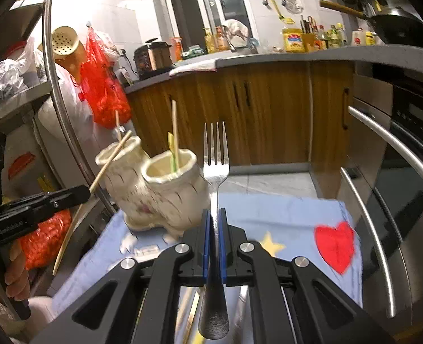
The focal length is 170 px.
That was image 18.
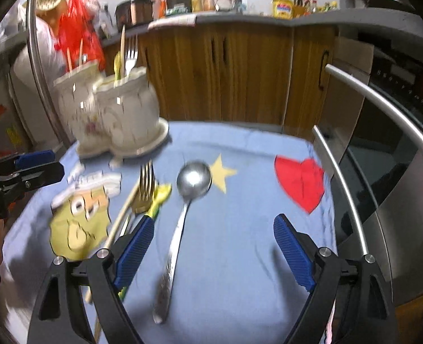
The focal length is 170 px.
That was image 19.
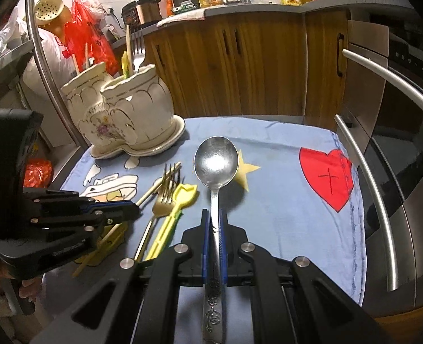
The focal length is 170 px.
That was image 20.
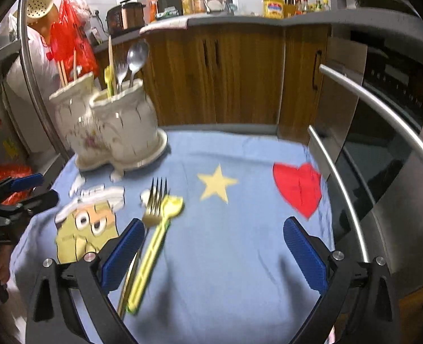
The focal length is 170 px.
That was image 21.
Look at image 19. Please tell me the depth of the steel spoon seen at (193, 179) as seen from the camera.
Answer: approximately 20.0 centimeters
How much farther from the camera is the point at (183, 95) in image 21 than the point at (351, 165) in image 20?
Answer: 85.1 centimeters
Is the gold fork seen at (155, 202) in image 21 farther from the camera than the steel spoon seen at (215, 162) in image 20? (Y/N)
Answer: Y
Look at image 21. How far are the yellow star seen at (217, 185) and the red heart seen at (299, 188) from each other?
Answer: approximately 10.4 centimeters
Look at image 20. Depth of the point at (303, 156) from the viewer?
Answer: approximately 18.2 centimeters
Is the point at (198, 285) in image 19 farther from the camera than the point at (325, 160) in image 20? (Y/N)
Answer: N
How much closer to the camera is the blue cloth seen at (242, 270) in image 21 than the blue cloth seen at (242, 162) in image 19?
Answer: 7.9 centimeters
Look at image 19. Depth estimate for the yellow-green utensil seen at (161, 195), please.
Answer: approximately 18.8 centimeters
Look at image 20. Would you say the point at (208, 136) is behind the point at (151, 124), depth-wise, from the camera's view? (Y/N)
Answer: Y
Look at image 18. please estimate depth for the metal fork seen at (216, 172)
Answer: approximately 17.4 centimeters
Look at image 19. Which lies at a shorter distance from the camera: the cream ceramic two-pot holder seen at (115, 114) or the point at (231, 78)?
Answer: the cream ceramic two-pot holder seen at (115, 114)
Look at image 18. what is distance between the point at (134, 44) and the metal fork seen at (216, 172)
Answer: approximately 155.6 centimeters
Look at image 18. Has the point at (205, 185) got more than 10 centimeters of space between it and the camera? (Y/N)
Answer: Y
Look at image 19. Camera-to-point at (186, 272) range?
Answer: approximately 12.9 centimeters
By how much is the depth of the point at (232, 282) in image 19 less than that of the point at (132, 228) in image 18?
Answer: 16.0 centimeters
